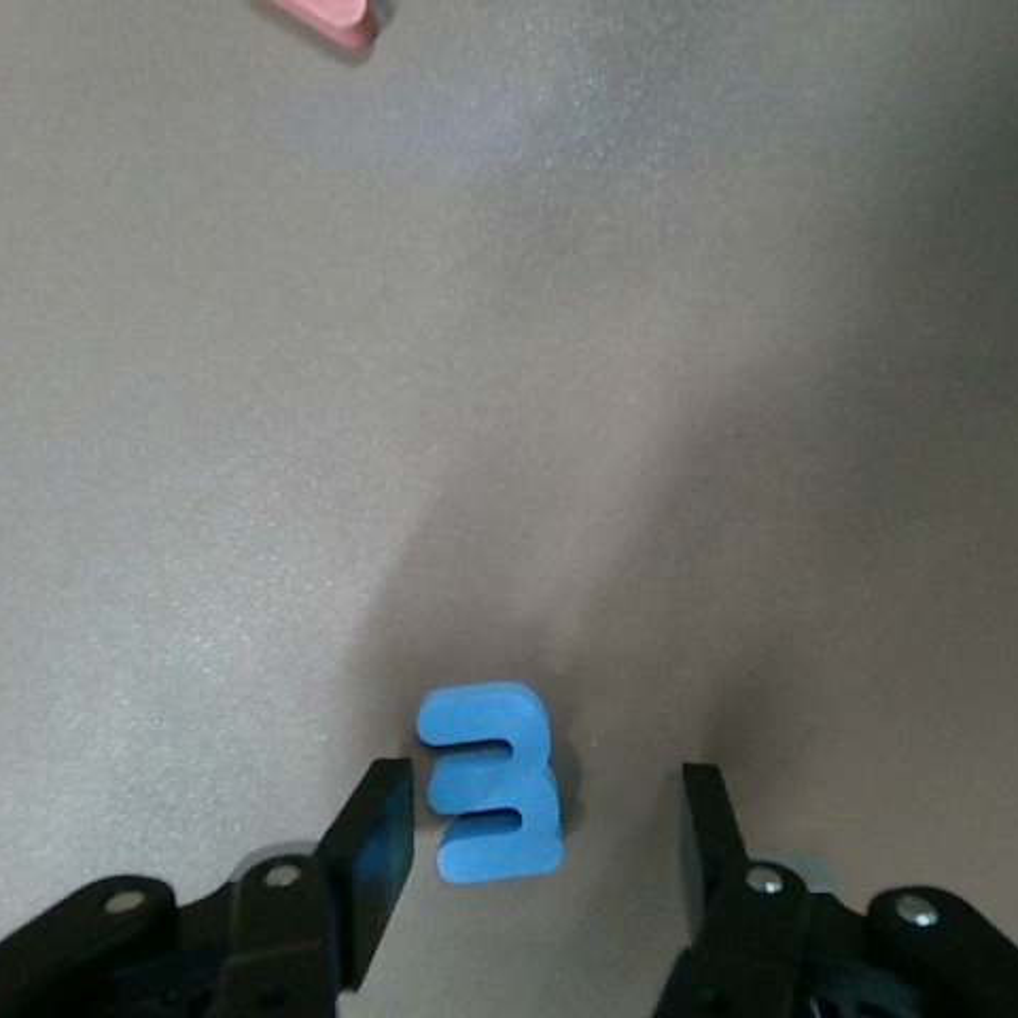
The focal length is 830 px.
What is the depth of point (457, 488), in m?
0.151
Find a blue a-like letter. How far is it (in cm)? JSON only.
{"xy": [501, 800], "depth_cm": 15.3}
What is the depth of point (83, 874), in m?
0.158
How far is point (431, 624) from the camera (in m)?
0.154
